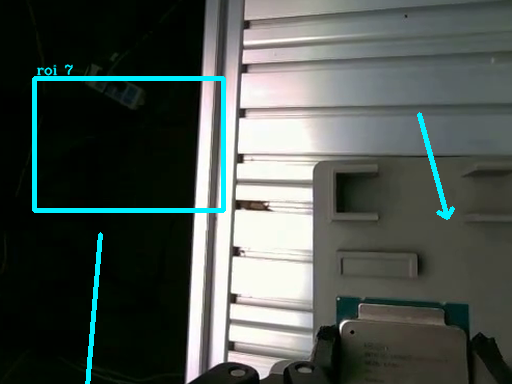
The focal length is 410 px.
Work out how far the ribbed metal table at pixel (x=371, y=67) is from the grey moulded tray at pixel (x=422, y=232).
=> About 13.1 cm.
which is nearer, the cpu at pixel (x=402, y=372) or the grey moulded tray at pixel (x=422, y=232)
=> The cpu.
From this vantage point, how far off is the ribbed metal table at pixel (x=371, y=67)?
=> About 32.2 cm.
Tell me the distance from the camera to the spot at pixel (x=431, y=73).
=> About 31.3 cm.
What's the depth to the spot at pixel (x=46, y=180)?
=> About 129.1 cm.
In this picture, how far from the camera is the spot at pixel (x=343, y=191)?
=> About 31.3 cm.
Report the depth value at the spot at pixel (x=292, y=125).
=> About 33.1 cm.
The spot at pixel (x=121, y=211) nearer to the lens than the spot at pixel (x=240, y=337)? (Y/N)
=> N.
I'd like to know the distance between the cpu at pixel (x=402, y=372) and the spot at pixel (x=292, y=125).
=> About 21.5 cm.
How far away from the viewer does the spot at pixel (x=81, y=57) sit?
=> About 128.4 cm.
